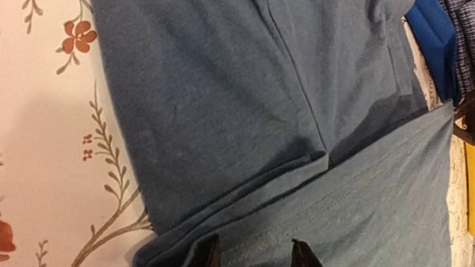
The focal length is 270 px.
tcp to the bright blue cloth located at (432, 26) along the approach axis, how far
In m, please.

0.231 m

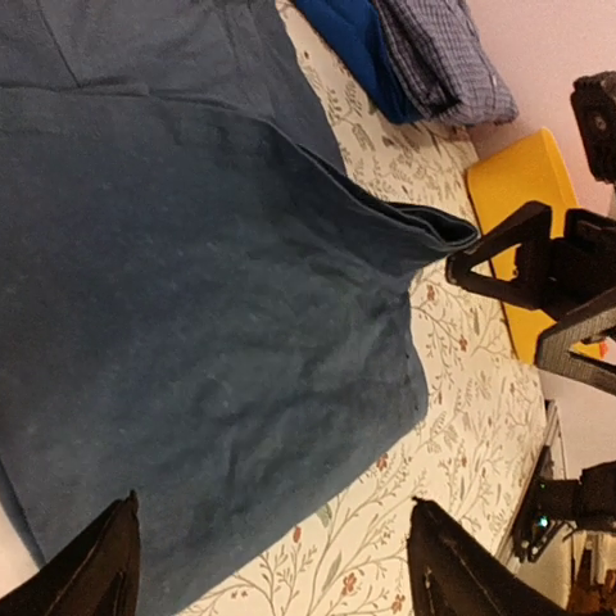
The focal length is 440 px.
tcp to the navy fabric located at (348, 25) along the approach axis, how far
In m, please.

0.338 m

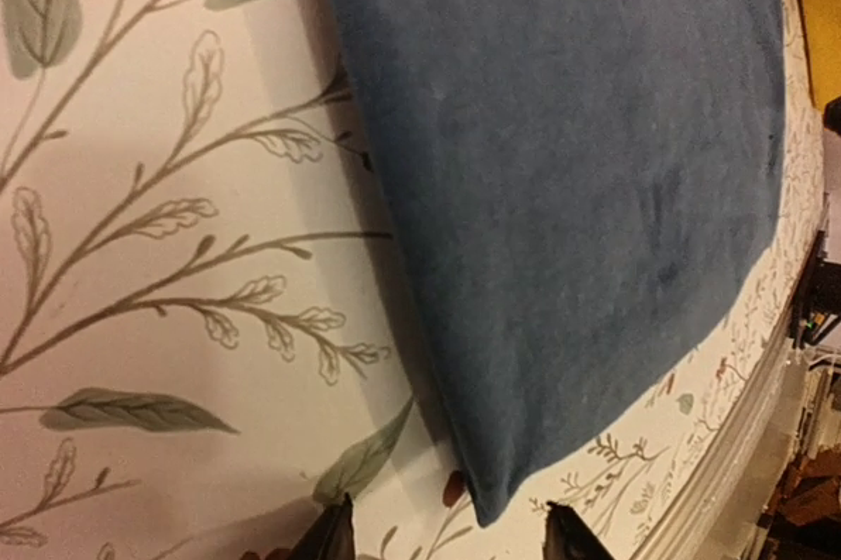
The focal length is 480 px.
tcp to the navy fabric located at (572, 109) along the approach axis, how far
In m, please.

0.055 m

